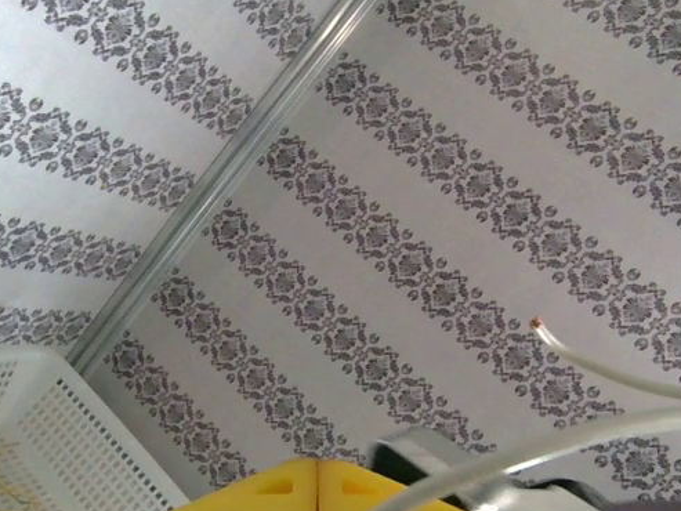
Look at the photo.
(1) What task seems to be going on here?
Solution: The gripper seems to be handling or reaching for a cable, though the exact task isn't clear.
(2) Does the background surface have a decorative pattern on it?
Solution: Yes, it does.
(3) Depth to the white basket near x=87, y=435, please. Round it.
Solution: Around 0.63 metres.
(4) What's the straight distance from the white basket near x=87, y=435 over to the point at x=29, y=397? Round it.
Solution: Around 0.09 metres.
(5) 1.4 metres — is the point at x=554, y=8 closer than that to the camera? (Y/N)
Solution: Y.
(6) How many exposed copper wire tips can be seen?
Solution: One exposed copper tip can be seen.
